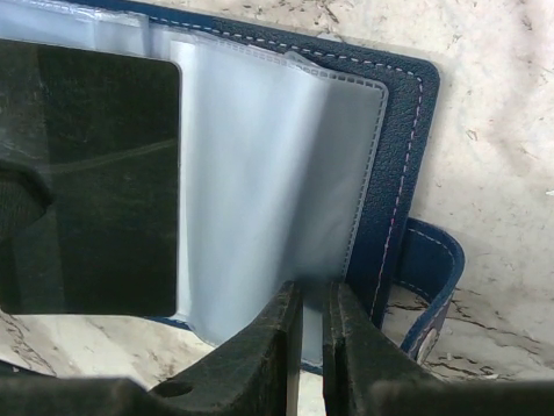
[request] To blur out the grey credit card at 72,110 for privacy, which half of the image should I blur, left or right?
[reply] Left.
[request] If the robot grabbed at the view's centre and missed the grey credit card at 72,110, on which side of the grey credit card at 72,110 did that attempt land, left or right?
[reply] Right.
